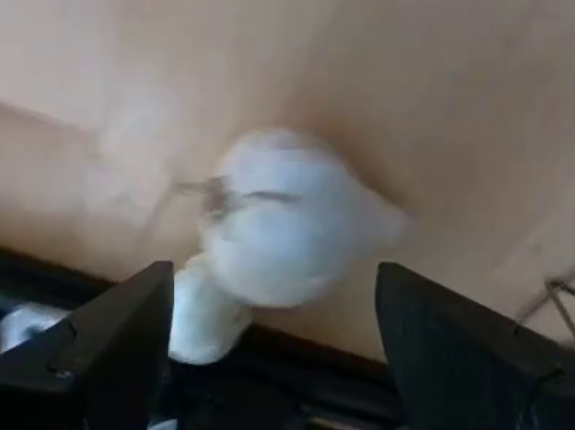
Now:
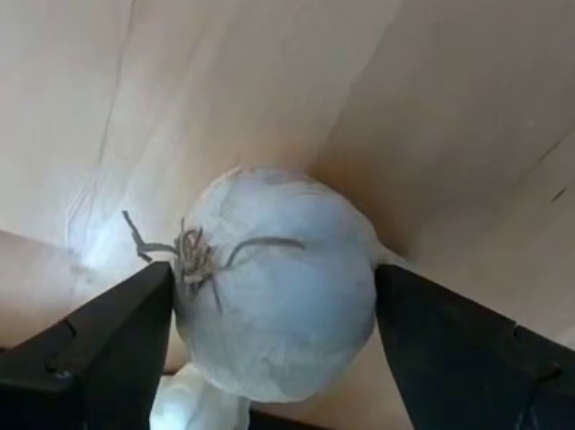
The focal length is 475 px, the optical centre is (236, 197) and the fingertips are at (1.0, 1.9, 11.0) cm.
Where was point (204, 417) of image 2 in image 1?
[208, 294]
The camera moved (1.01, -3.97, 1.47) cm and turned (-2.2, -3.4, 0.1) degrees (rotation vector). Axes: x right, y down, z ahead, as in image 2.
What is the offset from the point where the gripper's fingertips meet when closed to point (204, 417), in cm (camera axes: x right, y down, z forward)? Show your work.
In image 1: (208, 294)
Lens distortion: small
Corrected for the turn = (208, 294) rotated by (2.2, 3.4, -0.1) degrees = (236, 275)
Parallax in y = 275 - 417 = -142 px
Pixels from centre = 275 - 197 = 78 px
Depth = (focal length × move down - pixels from centre × move ahead) / parallax = (475 × (-3.97) - 78 × 1.47) / (-142) = (-1885.75 - 114.66) / (-142) = -2000.41 / (-142) = 14.1 cm
Right of the camera = (x - centre x) × depth / focal length = (204 - 236) × 14.1 / 475 = -0.9 cm
Down from the camera = (y - centre y) × depth / focal length = (417 - 197) × 14.1 / 475 = 6.5 cm
From the fingertips = (right, down, depth) - fingertips = (-0.9, 6.5, 14.1) - (1.0, 1.9, 11.0) = (-1.9, 4.6, 3.1) cm
Would closing now pinch that exact spot? no
